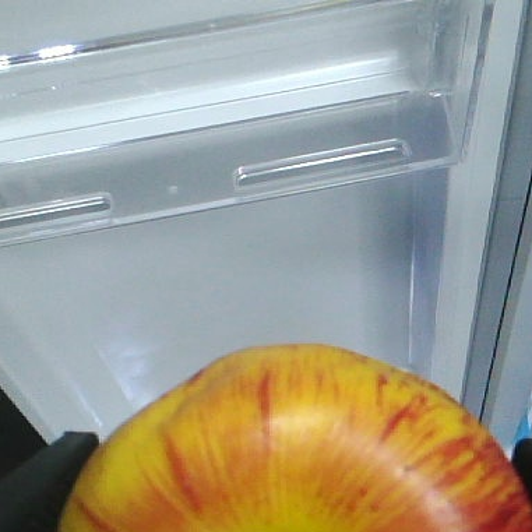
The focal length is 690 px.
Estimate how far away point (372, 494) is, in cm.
8.6
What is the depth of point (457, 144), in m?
0.315
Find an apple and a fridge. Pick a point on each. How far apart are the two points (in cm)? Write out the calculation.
Apple: pixel (303, 510), depth ≈ 8.6 cm
Fridge: pixel (141, 189), depth ≈ 31.6 cm
Difference in the image plane ≈ 11.1 cm
Depth difference = 31.6 − 8.6 = 23.0 cm
Distance = √(difference in the image plane² + depth difference²) = √(11.1² + 23.0²) = 25.5 cm
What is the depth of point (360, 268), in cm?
47.8
